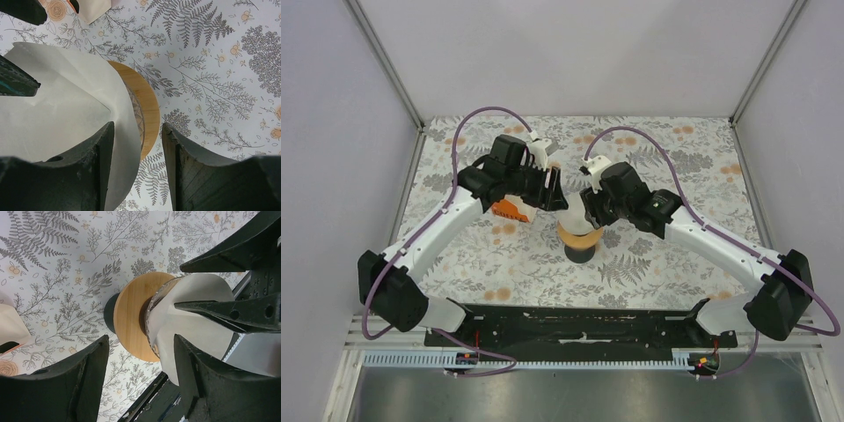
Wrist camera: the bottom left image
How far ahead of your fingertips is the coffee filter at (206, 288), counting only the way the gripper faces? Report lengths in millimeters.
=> 48 millimeters
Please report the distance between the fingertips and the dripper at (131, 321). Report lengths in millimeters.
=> 68 millimeters
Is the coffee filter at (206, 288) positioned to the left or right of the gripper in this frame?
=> Right
